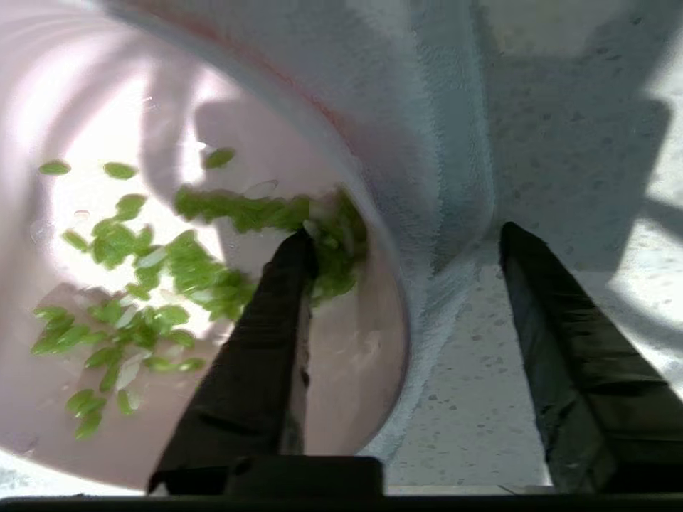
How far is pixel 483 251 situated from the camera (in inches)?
4.99

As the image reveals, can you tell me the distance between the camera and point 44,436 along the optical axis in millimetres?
154

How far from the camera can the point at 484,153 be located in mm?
110

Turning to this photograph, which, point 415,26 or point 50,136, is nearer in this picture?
point 415,26

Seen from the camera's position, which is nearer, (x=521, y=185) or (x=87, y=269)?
(x=521, y=185)

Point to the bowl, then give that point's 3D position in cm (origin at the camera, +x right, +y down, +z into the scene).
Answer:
[8,142], at (-9.2, -3.1, 13.3)

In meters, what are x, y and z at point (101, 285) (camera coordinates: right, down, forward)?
(-0.079, 0.010, 0.155)

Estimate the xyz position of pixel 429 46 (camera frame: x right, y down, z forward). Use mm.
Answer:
(19, -46, 98)

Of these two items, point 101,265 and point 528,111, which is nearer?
point 528,111

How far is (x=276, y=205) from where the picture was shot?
133mm

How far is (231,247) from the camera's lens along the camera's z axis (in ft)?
0.47

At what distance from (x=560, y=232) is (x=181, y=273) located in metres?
0.12

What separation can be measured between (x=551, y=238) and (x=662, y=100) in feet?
0.14

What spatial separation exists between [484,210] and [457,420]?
0.292 feet

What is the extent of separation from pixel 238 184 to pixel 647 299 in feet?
0.41

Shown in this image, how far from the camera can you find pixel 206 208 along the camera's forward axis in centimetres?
13.7

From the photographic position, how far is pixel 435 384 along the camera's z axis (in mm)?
159

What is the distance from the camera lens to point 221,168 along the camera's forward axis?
130 millimetres
